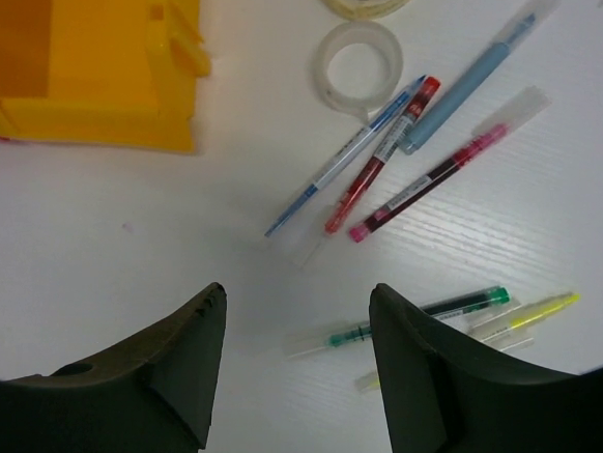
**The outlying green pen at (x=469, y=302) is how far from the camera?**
0.244 m.

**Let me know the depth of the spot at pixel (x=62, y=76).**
0.264 m.

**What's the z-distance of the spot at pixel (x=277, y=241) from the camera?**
0.259 m.

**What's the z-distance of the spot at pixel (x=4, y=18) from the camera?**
0.225 m.

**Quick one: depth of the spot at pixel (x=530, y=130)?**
0.240 m.

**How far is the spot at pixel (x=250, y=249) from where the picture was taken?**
0.261 m.

